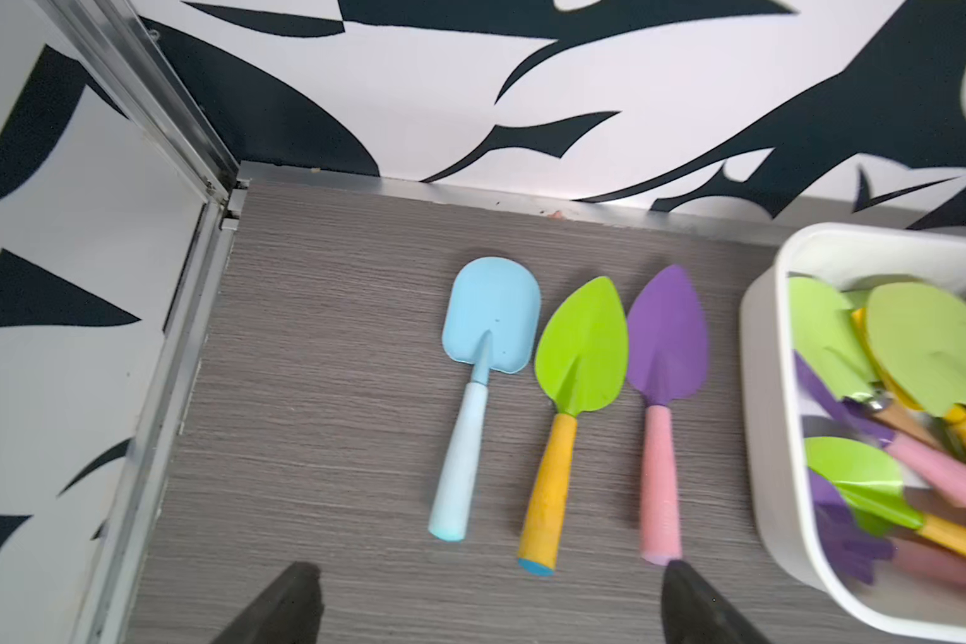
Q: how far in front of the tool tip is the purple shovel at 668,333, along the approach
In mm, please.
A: Approx. 252 mm.
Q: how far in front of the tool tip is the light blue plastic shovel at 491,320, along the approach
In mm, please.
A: Approx. 247 mm.
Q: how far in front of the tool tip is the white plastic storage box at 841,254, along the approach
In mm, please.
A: Approx. 253 mm.
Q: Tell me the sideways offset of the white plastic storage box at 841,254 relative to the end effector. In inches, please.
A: Approximately 10.7 in right.
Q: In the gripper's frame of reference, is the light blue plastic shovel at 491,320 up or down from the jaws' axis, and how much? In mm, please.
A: The gripper should go 44 mm down.
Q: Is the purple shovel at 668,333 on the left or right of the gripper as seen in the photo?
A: I'd say right.
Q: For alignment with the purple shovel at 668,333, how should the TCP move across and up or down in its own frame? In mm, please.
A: Move 154 mm right and 57 mm down.
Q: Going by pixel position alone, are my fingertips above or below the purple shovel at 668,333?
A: In the image, the fingertips are below the purple shovel at 668,333.
